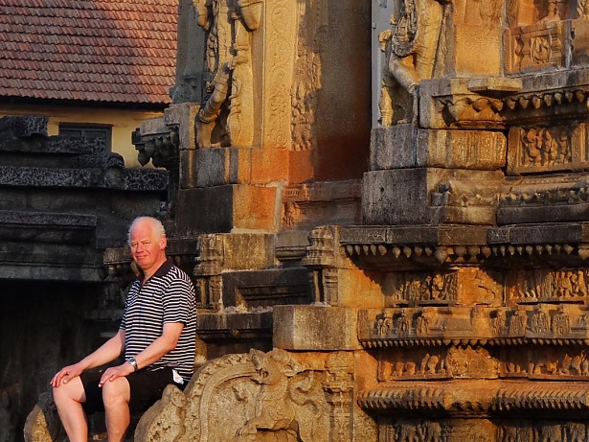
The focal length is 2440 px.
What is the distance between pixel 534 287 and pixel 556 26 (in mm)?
1809

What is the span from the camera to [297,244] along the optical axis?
1858cm

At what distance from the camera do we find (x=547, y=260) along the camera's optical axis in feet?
54.5

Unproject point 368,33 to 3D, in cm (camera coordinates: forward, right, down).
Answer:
(1878, 57, -144)

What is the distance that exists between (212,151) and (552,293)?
12.0ft

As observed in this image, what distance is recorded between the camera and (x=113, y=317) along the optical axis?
93.9ft

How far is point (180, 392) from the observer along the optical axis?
1669 centimetres

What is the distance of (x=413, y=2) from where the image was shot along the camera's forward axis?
56.8ft

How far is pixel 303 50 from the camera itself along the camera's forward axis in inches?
750

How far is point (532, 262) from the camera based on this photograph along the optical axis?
1678 cm

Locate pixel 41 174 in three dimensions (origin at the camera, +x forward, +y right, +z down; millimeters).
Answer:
(28189, -2922, -531)

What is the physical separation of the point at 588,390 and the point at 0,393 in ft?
50.0

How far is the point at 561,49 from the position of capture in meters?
16.8

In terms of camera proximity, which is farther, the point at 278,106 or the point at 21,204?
the point at 21,204

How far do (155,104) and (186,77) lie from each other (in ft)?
55.4

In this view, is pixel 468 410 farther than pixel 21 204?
No

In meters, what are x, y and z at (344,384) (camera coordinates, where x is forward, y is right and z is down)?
(17.35, 0.35, 1.17)

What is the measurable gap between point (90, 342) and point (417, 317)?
12.8 meters

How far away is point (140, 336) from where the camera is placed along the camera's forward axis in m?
17.4

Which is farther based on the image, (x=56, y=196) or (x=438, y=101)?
(x=56, y=196)

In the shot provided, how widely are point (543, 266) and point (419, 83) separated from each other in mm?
1601
